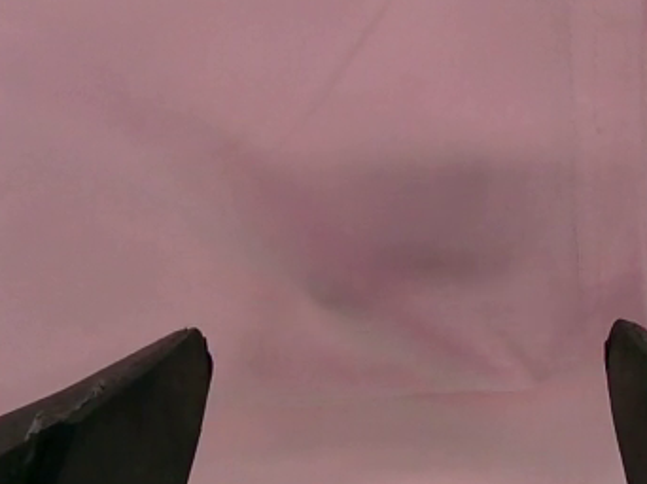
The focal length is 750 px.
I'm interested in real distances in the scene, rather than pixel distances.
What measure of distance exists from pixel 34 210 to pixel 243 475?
93 millimetres

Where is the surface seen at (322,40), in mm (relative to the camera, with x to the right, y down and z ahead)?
(0, -52, 194)

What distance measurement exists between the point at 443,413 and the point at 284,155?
3.39 inches

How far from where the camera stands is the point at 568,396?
211 mm

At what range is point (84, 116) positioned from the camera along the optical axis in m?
0.20

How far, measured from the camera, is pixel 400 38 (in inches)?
7.59

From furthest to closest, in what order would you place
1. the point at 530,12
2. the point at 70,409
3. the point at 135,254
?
the point at 135,254, the point at 530,12, the point at 70,409

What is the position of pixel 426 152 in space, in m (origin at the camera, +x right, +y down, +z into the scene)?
(0.028, -0.024, 0.199)

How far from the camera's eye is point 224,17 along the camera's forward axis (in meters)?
0.20

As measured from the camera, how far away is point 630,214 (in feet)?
0.65

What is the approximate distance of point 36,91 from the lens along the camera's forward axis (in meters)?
0.20

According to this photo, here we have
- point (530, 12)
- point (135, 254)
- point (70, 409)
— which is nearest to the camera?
point (70, 409)

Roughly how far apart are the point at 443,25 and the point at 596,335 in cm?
9.7

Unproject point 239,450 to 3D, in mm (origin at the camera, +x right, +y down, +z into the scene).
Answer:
(-24, 60, 221)

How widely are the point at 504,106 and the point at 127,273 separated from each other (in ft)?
0.36

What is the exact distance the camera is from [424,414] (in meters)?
0.21

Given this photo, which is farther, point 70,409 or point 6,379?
point 6,379

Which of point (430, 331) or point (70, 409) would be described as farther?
point (430, 331)

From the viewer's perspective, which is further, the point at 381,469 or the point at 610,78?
the point at 381,469

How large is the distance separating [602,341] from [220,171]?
0.12m

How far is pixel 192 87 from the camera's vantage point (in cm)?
19.9

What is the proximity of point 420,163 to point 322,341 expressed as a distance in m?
0.06

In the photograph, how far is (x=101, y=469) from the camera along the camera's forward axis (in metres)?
0.10
